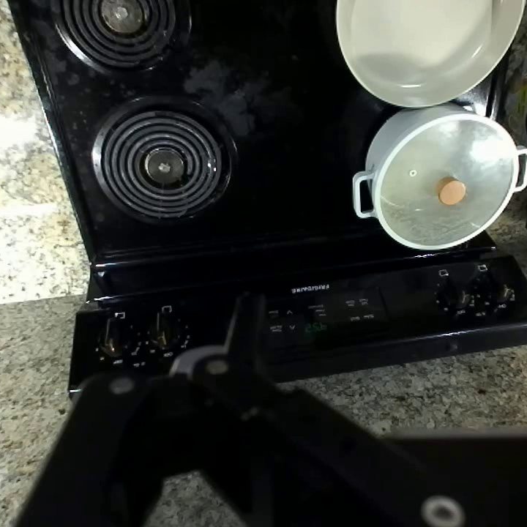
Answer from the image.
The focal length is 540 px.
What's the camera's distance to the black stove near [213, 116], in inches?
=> The camera is 32.7 in from the black stove near [213, 116].
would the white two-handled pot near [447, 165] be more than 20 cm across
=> Yes.
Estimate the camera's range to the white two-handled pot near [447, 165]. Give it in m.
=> 0.864 m from the camera.
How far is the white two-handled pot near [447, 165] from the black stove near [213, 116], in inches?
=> Somewhere around 14.9 in.
